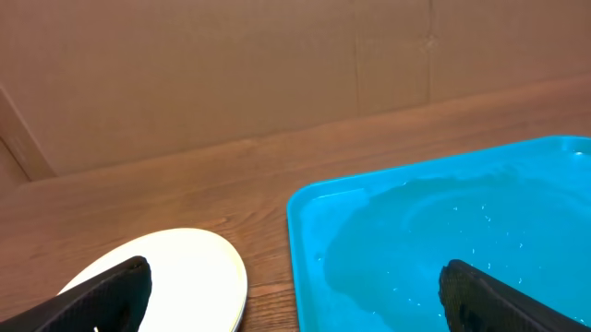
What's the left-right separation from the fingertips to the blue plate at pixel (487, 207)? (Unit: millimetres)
right: 211 mm

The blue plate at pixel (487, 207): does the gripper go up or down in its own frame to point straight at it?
down

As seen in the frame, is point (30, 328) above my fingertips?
no

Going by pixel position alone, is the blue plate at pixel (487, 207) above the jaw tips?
yes

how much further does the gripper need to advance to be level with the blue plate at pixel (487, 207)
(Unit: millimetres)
approx. 206 mm

